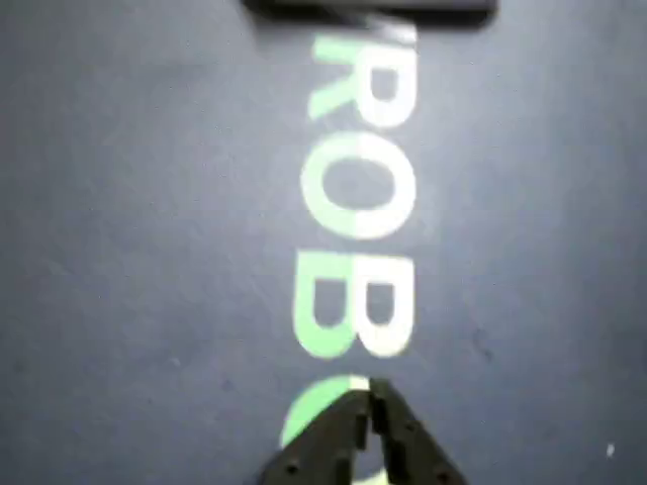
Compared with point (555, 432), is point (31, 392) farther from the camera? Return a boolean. False
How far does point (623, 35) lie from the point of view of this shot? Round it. About 16 cm.
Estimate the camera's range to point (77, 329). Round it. About 10 cm.
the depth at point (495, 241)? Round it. About 13 cm.
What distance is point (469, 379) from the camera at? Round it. About 12 cm.
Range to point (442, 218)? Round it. About 12 cm.
